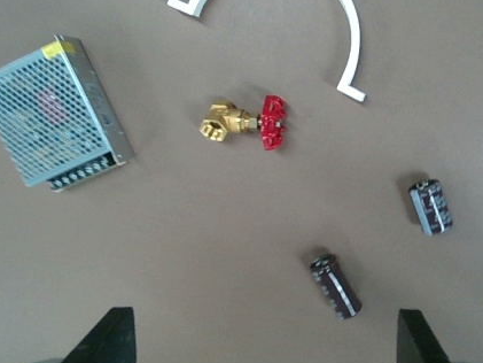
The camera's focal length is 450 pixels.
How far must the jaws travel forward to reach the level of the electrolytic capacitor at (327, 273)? 269 mm
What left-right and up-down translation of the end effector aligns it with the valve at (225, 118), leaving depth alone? 53 mm left, 82 mm up
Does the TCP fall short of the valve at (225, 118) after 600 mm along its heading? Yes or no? No
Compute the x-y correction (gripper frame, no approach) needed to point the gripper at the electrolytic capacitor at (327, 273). 43 mm right, 69 mm down
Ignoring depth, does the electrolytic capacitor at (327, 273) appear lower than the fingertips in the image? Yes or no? No
